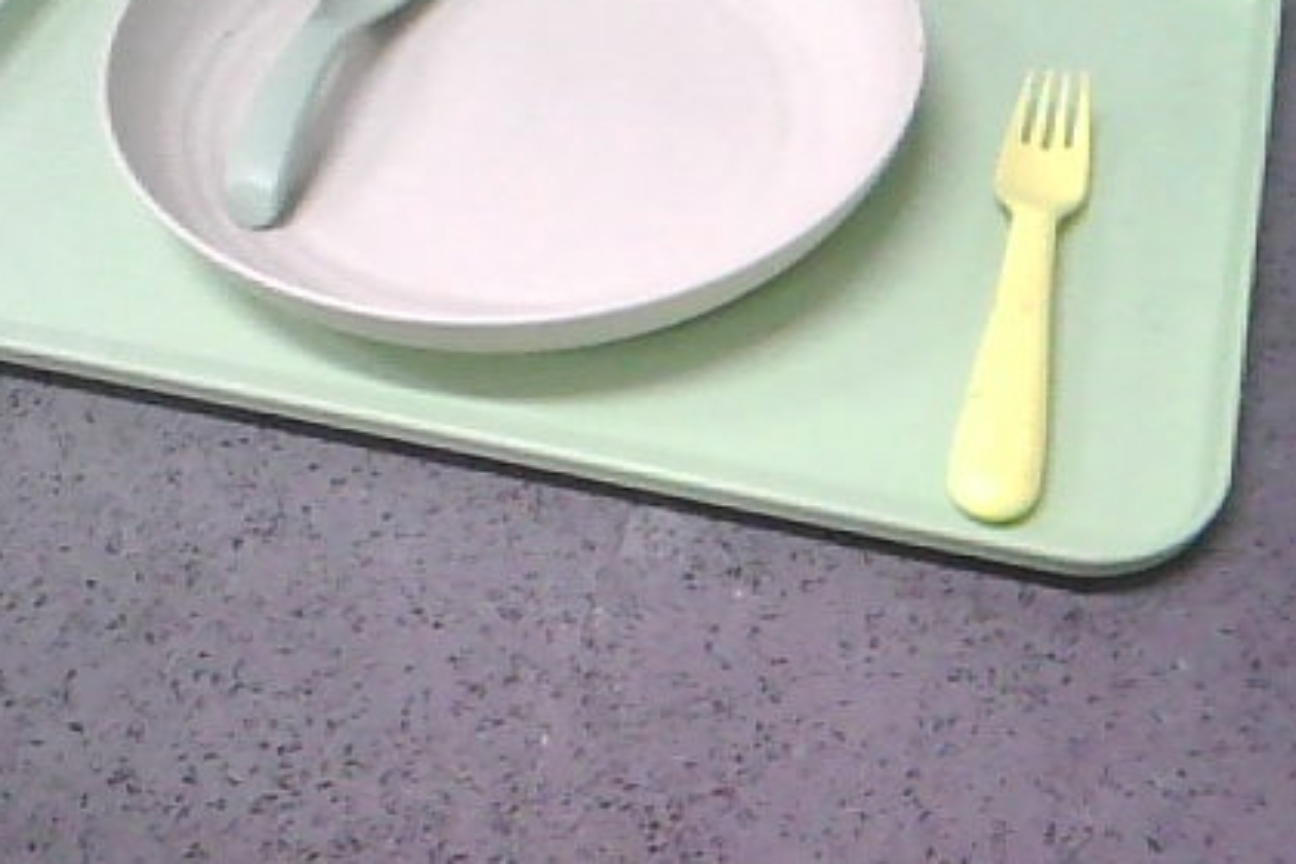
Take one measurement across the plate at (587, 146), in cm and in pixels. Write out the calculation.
Actual size ≈ 20.1 cm
Edges: (118, 152), (893, 152)
Size in the image = 893 - 118 = 775 px
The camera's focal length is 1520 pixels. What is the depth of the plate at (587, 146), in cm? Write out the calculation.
Depth = focal length × actual size / size in the image = 1520 × 20.1 / 775 = 39.4 cm
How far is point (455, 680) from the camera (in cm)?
34.2
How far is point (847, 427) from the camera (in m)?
0.38
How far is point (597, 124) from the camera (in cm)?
44.2
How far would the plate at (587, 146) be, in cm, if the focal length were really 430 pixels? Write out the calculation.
Depth = focal length × actual size / size in the image = 430 × 20.1 / 775 = 11.2 cm
